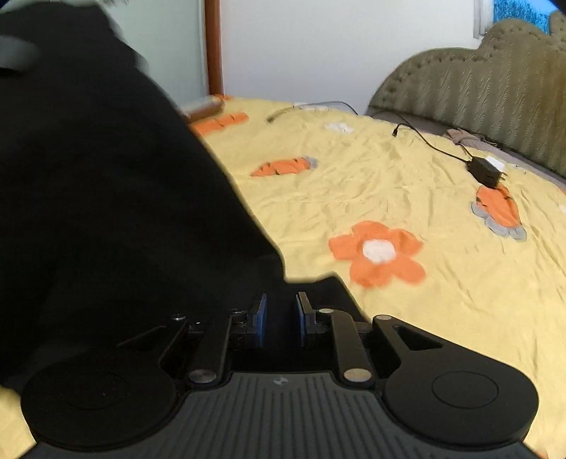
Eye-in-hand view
Let me know whether the spot at (448,144) is farther from the camera than 1 meter. Format: JSON
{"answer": false}

Give me the depth of the spot at (361,32). Measure in metres. Format: JSON
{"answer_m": 0.73}

Give the 3D distance separating the spot at (263,87) and the spot at (174,93). Measure in metres. Format: JSON
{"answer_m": 0.41}

Which is nearer to us in this shot, the spot at (174,93) or the spot at (303,231)? Format: JSON
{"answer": "spot at (303,231)"}

Am I right that the spot at (292,393) is closer to the camera than the spot at (263,87), or not? Format: JSON
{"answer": true}

Range to the spot at (126,428)? Measure in metres. Format: JSON
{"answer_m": 0.03}

Based on this photo, what's the distance between the spot at (448,144) and the spot at (361,32)? Measure in metres. Format: JSON
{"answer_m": 0.61}

